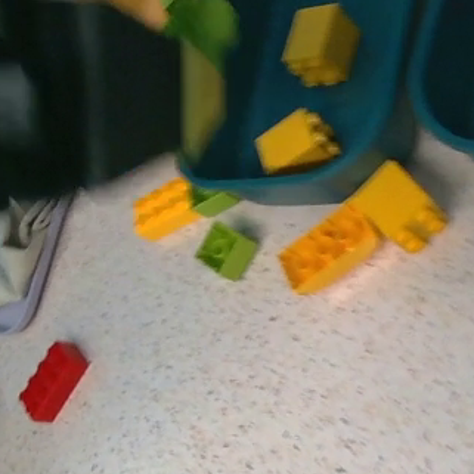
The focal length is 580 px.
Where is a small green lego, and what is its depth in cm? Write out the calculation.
Position in the image: (226, 250)
Opposite edges: (205, 239), (249, 264)
Size in pixels = √((249 − 205)² + (264 − 239)²) = 51 px
Actual size ≈ 3.7 cm
Depth = focal length × actual size ÷ size in pixels = 580 × 3.7 ÷ 51 = 42.1 cm
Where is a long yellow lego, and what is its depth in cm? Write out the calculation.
Position in the image: (396, 205)
Opposite edges: (369, 178), (431, 239)
Size in pixels = √((431 − 369)² + (239 − 178)²) = 87 px
Actual size ≈ 5.1 cm
Depth = focal length × actual size ÷ size in pixels = 580 × 5.1 ÷ 87 = 34.0 cm
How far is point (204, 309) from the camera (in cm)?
42.7
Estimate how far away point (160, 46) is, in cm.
18.4
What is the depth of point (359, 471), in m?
0.34
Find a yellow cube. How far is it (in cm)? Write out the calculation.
Position in the image: (325, 36)
Opposite edges: (310, 86), (333, 4)
Size in pixels = √((333 − 310)² + (86 − 4)²) = 85 px
Actual size ≈ 5.4 cm
Depth = focal length × actual size ÷ size in pixels = 580 × 5.4 ÷ 85 = 36.8 cm
